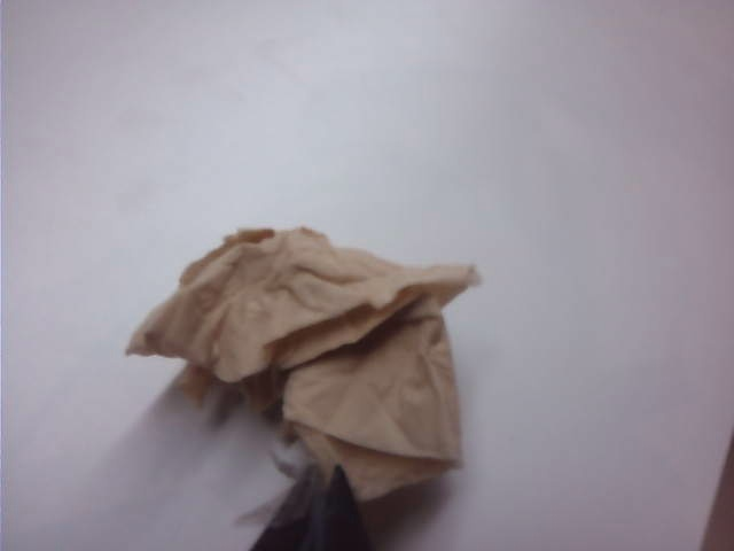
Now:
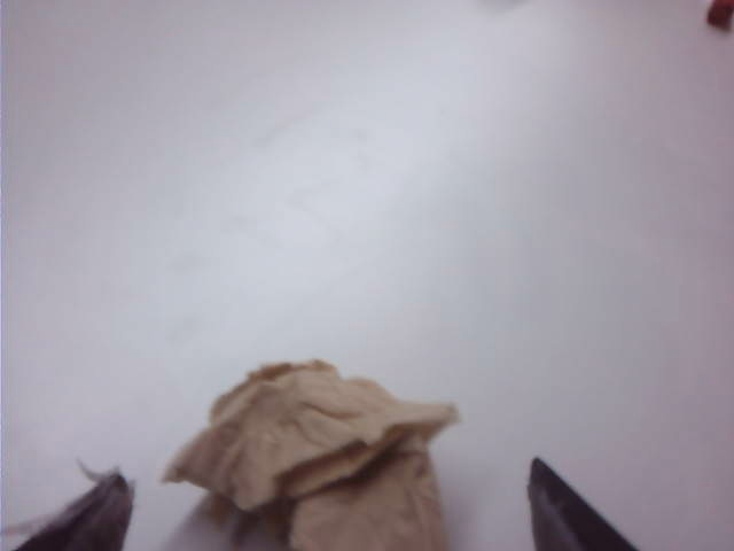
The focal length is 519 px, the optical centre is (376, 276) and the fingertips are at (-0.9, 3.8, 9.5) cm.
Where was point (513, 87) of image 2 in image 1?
out of view
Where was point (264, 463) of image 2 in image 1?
[251, 331]
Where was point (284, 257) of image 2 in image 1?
[251, 116]
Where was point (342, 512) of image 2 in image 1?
[344, 381]
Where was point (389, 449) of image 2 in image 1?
[397, 315]
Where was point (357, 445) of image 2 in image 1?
[364, 309]
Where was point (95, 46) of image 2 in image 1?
out of view
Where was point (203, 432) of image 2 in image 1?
[176, 295]
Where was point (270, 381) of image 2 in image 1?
[253, 244]
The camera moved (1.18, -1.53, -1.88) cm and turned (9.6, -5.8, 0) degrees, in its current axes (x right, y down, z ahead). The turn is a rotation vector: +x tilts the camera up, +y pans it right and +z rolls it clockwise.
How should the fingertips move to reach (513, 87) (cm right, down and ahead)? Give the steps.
Same point in image 1: out of view, so can't triangulate
Depth ≈ 28.1 cm
Right of the camera = (x − centre x) × depth ÷ focal length = (513 − 376) × 28.1 ÷ 519 = 7.4 cm
Down from the camera = (y − centre y) × depth ÷ focal length = (87 − 276) × 28.1 ÷ 519 = -10.2 cm
Offset = (right, down, depth) − fingertips = (7.4, -10.2, 28.1) − (-0.9, 3.8, 9.5) = (8.3, -14.0, 18.6) cm
Between the fingers? no
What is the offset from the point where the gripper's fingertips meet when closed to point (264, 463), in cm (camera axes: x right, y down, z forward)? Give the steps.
Same point in image 1: (251, 331)
Lens distortion: small
Without the rotation = (251, 331) rotated by (-9.6, 5.8, 0) degrees = (302, 419)
Parallax in y = 419 − 463 = -44 px
Pixels from centre = 419 − 276 = 143 px
Depth = (focal length × move down − pixels from centre × move ahead) ÷ parallax = (519 × (-1.53) − 143 × (-1.88)) ÷ (-44) = (-794.07 − (-268.84)) ÷ (-44) = -525.23 ÷ (-44) = 11.9 cm
Right of the camera = (x − centre x) × depth ÷ focal length = (264 − 376) × 11.9 ÷ 519 = -2.6 cm
Down from the camera = (y − centre y) × depth ÷ focal length = (463 − 276) × 11.9 ÷ 519 = 4.3 cm
Offset = (right, down, depth) − fingertips = (-2.6, 4.3, 11.9) − (-0.9, 3.8, 9.5) = (-1.7, 0.5, 2.4) cm
Between the fingers? no
